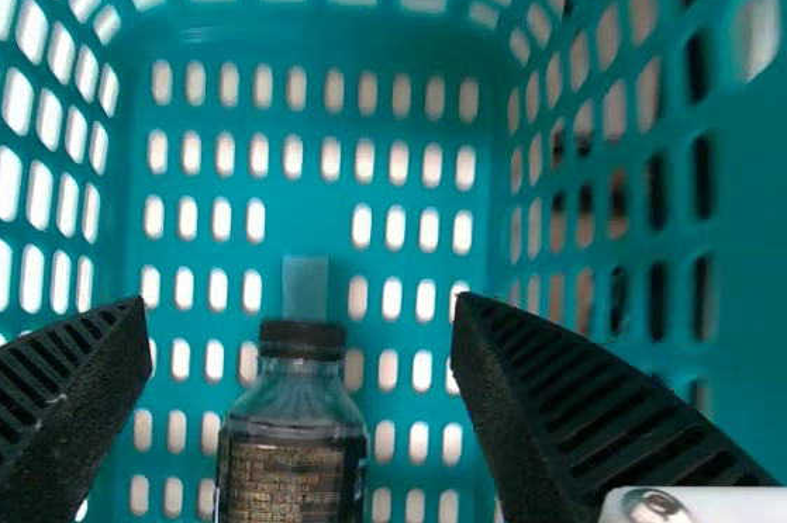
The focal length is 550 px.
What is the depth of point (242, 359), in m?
0.29
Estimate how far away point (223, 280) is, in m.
0.30
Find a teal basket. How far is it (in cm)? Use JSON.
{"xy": [556, 148], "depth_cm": 23.6}
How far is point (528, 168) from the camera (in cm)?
26.2
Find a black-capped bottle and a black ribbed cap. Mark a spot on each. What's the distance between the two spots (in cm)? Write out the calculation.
Black-capped bottle: at (294, 436), depth: about 22.8 cm
Black ribbed cap: at (310, 340), depth: about 24.8 cm
Gap in the image plane: about 3.9 cm
Depth gap = 24.8 - 22.8 = 2.0 cm
Distance = sqrt(gap in the image plane^2 + depth gap^2) = sqrt(3.9^2 + 2.0^2) = 4.4 cm
